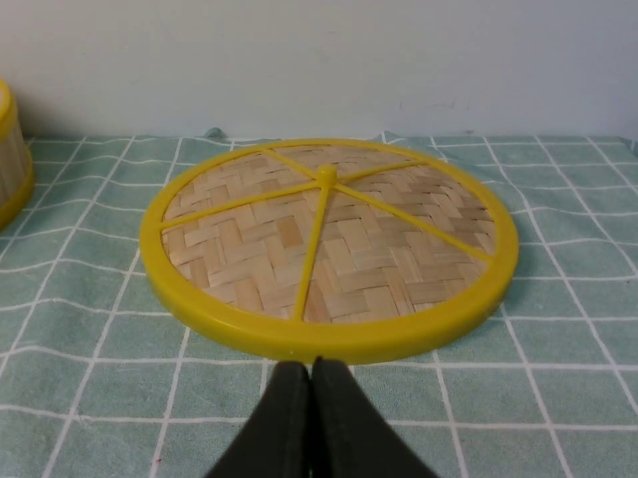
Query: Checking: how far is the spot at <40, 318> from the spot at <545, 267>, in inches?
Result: ~13 inches
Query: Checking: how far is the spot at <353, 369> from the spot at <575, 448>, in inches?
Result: ~5 inches
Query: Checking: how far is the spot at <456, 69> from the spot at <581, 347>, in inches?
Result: ~11 inches
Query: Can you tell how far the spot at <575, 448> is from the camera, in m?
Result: ~0.30 metres
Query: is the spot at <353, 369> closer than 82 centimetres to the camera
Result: yes
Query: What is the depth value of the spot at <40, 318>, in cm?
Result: ~36 centimetres
